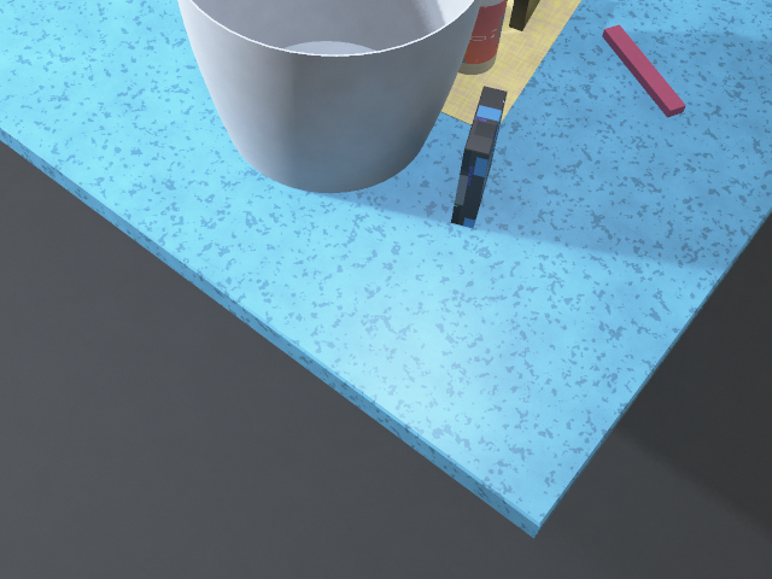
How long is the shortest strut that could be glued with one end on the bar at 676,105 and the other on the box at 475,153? 0.194 meters
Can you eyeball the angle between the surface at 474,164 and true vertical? 0 degrees
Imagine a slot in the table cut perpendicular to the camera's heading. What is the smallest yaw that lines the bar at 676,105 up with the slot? 65 degrees
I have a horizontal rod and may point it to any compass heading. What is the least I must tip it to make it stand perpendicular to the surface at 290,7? 12 degrees
